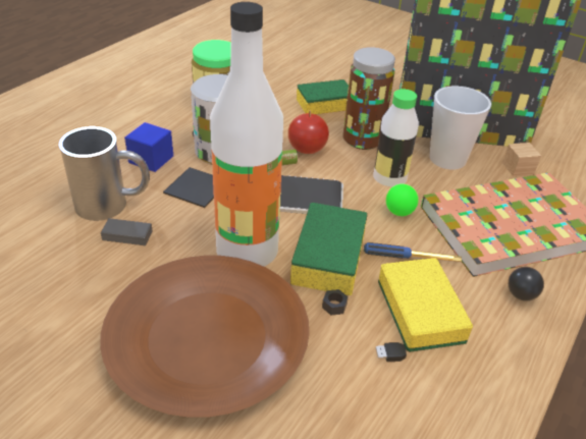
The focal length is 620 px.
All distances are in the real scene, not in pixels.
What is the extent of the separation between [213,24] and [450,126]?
618mm

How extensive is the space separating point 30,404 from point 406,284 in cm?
40.1

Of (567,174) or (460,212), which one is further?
(567,174)

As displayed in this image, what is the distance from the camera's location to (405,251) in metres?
0.753

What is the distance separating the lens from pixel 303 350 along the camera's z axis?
62.4 centimetres

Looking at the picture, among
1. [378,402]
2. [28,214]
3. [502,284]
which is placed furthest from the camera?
[28,214]

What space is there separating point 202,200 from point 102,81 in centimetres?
37.8

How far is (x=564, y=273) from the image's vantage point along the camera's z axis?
755mm

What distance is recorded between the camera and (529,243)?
760mm

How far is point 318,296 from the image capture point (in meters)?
0.707

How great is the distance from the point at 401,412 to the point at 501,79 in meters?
0.532

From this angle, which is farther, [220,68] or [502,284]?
[220,68]

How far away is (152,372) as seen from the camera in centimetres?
61.0

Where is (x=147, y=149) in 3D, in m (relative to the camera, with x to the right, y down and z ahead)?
(-0.200, -0.096, 0.851)

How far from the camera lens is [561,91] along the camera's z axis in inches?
44.08

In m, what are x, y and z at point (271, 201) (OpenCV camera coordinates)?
(-0.024, -0.020, 0.684)

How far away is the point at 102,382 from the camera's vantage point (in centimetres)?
60.8
